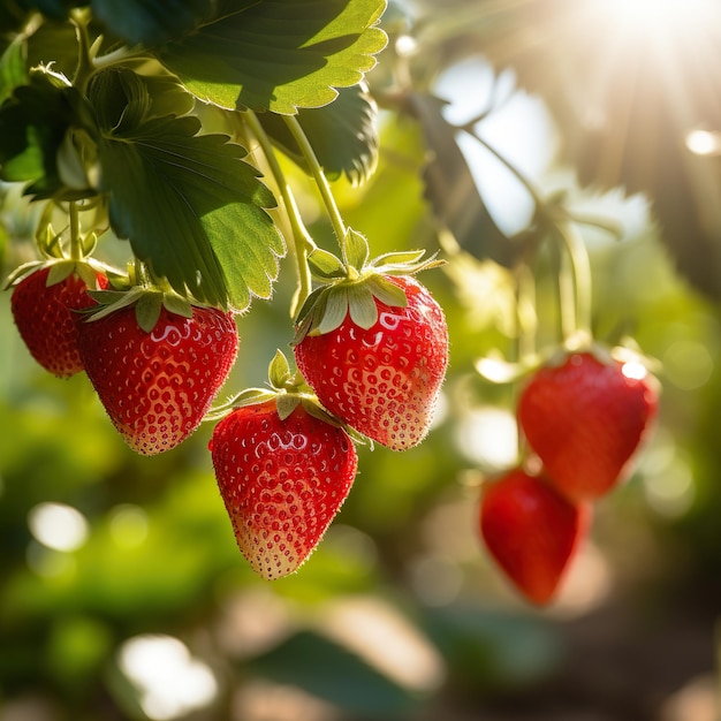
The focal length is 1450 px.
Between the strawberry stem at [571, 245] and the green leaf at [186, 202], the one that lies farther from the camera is the strawberry stem.
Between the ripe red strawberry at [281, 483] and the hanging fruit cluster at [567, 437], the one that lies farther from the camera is the hanging fruit cluster.
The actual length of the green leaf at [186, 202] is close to 5 centimetres.
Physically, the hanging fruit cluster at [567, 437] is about 11 centimetres in length.
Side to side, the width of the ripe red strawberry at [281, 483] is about 3 centimetres.
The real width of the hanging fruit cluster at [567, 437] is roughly 5 centimetres.
